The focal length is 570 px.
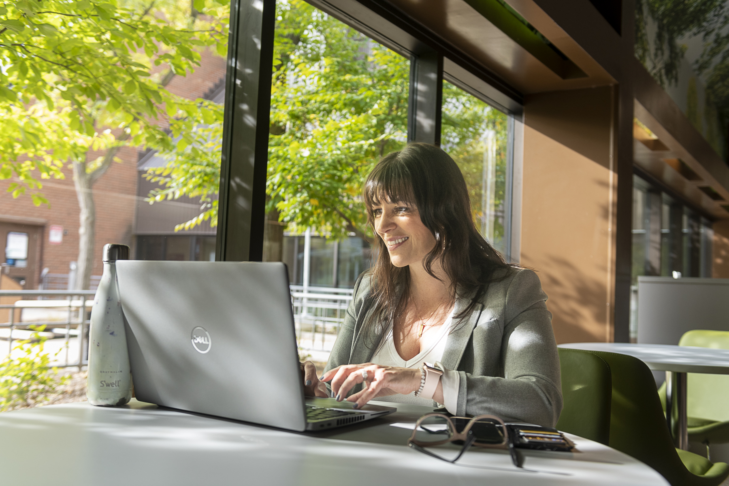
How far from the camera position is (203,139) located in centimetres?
203

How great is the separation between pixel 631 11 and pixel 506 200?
1.71 meters

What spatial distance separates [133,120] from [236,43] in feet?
1.59

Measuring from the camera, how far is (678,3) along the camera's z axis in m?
5.78

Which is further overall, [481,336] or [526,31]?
[526,31]

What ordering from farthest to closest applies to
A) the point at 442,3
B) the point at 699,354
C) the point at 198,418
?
the point at 442,3, the point at 699,354, the point at 198,418

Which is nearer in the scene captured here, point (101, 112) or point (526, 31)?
point (101, 112)

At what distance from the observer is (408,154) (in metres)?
1.63

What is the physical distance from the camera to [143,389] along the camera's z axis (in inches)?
45.3

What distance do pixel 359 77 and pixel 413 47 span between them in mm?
419

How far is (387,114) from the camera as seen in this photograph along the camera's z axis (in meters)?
3.08

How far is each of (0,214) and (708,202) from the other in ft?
38.9

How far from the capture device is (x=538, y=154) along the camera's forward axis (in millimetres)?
4332

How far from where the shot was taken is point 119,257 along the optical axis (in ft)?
3.83

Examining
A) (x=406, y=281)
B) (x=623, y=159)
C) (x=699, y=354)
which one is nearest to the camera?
(x=406, y=281)

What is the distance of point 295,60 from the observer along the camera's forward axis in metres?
2.55

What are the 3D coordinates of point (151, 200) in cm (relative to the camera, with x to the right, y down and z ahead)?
(-72, -14, 192)

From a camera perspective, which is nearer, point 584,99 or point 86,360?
point 86,360

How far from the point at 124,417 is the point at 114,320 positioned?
192 millimetres

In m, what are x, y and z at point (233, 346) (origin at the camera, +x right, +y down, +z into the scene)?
(-0.21, 0.17, 0.94)

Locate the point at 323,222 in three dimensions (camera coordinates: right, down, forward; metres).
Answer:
(-0.19, -0.10, 2.73)

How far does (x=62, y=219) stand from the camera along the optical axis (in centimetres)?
164

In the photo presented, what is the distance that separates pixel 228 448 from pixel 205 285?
0.26 meters
